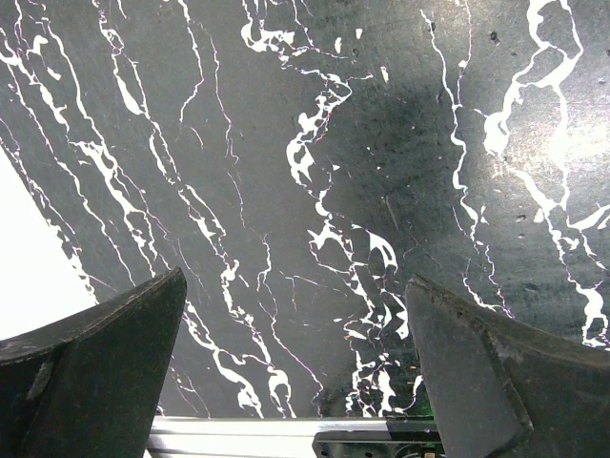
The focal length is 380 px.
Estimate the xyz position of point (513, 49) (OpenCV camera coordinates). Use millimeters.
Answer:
(99, -84, 169)

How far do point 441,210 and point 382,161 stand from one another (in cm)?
4.3

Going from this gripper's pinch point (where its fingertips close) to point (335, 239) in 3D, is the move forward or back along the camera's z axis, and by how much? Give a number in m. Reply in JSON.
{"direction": "forward", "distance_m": 0.090}

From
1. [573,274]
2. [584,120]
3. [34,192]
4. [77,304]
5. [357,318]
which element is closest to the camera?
[584,120]

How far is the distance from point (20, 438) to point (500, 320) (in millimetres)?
106

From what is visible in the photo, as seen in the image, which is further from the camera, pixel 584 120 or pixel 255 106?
pixel 255 106

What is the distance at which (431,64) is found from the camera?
0.599 ft

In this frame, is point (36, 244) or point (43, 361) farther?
point (36, 244)

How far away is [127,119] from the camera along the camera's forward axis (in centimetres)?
25.7

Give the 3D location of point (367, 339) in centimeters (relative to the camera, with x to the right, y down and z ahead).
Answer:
(4.9, 7.5, 26.1)

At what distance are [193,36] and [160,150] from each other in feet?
0.26

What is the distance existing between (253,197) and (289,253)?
0.148ft

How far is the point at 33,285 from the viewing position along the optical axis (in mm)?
331

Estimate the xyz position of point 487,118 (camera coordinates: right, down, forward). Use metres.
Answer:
(0.094, -0.056, 0.184)

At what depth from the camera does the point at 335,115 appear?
0.21 m

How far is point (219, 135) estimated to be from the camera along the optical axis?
23.8 cm

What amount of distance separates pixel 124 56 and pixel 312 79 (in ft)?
0.42

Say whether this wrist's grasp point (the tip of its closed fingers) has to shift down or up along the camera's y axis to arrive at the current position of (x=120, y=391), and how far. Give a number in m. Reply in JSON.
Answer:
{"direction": "down", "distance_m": 0.023}

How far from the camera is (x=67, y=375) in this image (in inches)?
2.95

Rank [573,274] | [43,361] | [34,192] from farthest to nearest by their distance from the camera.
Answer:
[34,192]
[573,274]
[43,361]

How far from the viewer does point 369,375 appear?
0.897 ft

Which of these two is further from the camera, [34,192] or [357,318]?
[34,192]

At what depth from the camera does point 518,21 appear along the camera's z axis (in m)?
0.17

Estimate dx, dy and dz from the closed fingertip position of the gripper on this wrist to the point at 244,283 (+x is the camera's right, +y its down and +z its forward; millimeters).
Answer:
(-38, 20, 130)

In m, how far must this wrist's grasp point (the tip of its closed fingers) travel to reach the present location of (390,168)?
0.10

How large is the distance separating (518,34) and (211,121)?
0.559ft

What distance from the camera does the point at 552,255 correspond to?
19.8 cm
